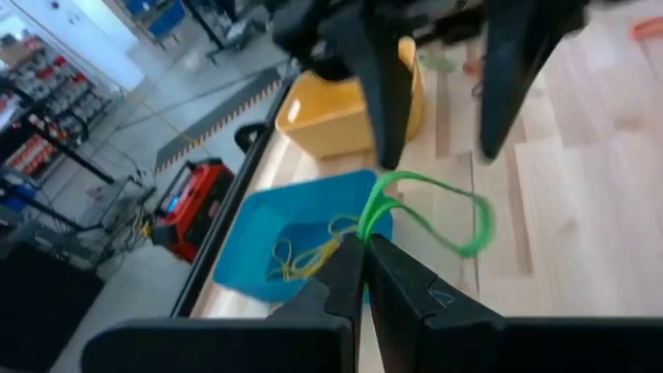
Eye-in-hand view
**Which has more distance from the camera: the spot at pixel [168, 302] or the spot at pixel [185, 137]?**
the spot at pixel [185, 137]

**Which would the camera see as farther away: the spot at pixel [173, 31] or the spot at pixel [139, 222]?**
the spot at pixel [173, 31]

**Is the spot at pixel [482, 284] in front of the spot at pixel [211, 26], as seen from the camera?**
yes

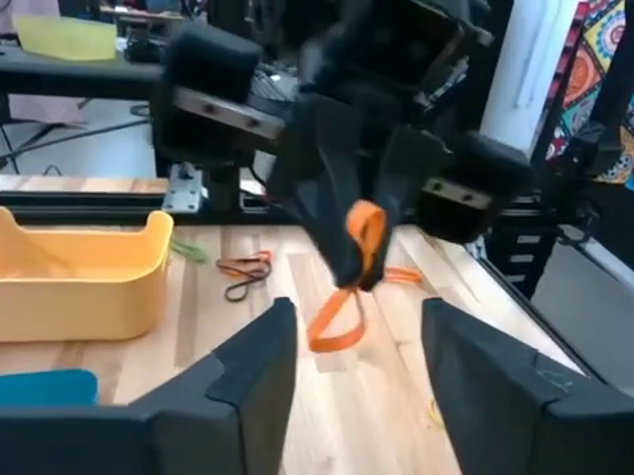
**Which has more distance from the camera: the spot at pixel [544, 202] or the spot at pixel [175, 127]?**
the spot at pixel [544, 202]

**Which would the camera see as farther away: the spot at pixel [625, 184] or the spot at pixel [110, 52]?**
the spot at pixel [625, 184]

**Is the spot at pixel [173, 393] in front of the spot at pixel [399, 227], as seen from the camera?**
yes

